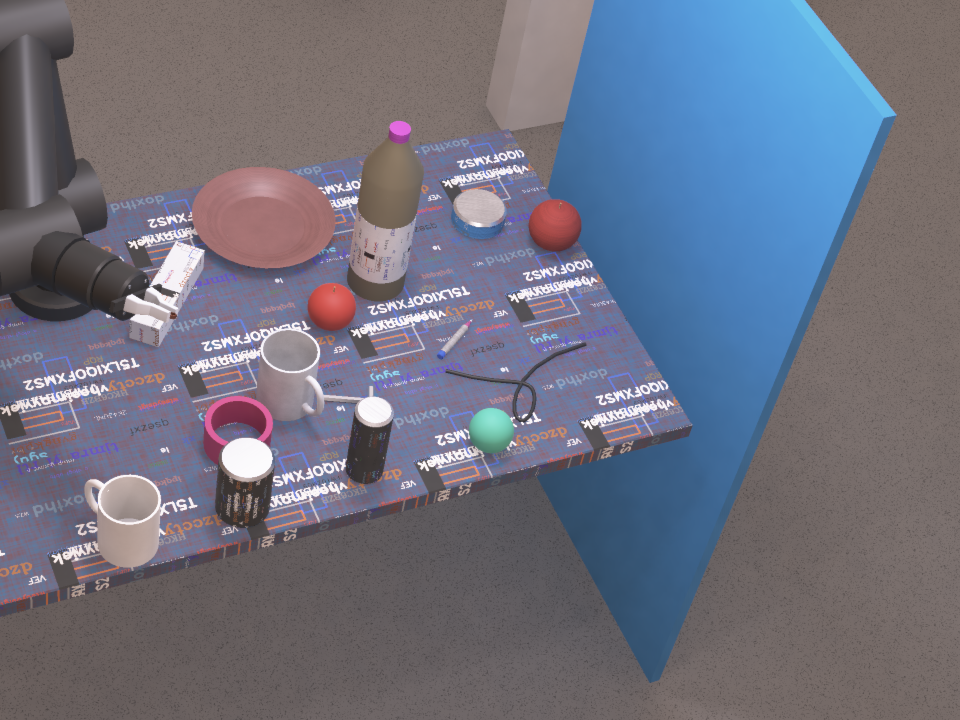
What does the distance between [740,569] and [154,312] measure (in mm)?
1605

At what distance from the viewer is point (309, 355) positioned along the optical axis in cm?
267.1

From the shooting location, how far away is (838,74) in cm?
246.0

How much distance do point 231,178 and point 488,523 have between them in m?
0.947

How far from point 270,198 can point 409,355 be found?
372 mm

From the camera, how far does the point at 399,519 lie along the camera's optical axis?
3546 mm

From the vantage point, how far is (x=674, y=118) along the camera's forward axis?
9.436 feet

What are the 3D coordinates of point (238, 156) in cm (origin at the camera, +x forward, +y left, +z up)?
(412.6, 52.7, 44.4)

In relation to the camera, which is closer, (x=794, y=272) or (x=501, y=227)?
(x=794, y=272)

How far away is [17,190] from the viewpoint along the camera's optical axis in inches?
94.65

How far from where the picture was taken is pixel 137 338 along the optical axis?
2.727 m

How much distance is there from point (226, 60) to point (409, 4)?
0.504 m

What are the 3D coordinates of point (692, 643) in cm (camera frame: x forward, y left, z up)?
(346.3, -38.9, -51.9)

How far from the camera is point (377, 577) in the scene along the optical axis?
135.92 inches

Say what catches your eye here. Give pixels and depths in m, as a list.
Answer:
- hex key (348, 399): 2.709 m
- box (174, 291): 2.751 m

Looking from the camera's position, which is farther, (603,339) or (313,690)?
(313,690)

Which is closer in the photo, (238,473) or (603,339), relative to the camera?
(238,473)

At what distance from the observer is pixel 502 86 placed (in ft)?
13.950
